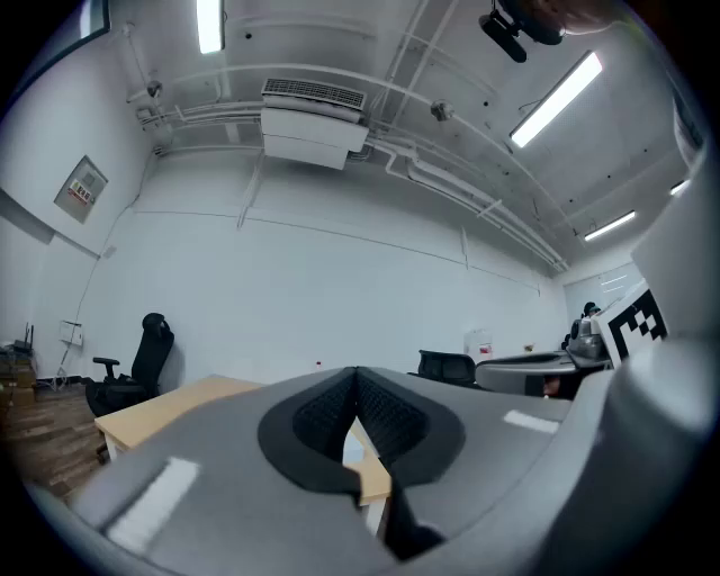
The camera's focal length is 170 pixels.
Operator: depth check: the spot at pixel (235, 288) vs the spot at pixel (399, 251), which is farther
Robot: It would be the spot at pixel (399, 251).
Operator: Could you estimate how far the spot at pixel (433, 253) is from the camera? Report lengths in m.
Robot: Depth: 1.87 m.
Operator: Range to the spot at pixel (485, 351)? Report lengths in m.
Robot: Estimated at 1.44 m.
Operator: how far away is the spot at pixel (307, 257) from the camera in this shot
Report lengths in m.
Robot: About 1.43 m.
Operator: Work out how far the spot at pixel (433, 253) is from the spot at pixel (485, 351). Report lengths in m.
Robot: approx 1.22 m
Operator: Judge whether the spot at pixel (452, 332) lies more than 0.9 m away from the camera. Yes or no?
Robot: Yes
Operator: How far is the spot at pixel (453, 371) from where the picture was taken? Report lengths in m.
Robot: It's about 0.73 m away.
